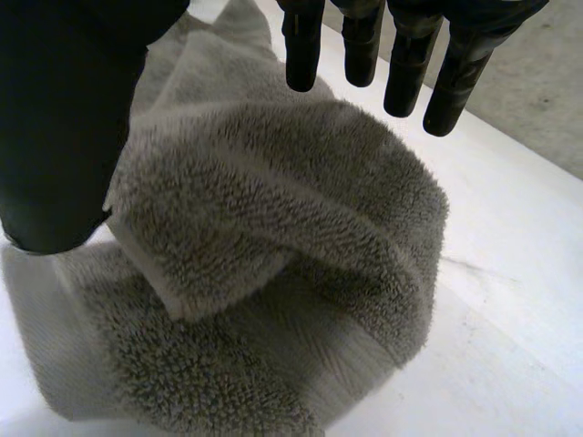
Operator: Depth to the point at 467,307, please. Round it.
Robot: Roughly 24 centimetres.
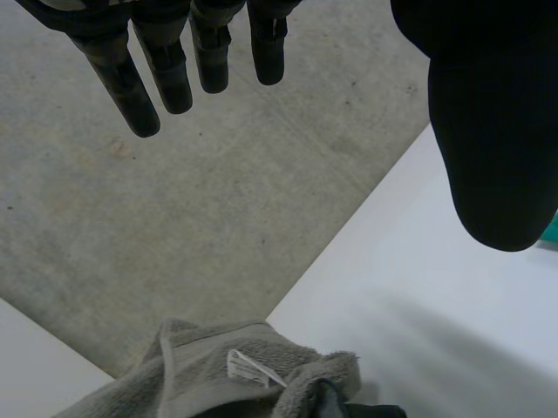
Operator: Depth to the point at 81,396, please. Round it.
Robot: Roughly 55 centimetres.
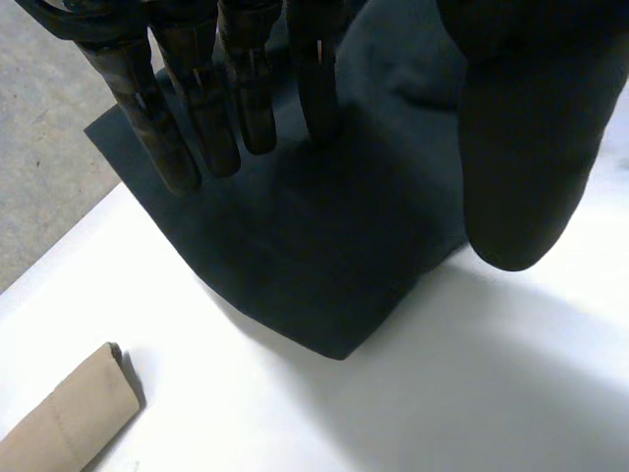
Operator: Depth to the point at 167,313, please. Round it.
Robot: Roughly 24 centimetres.
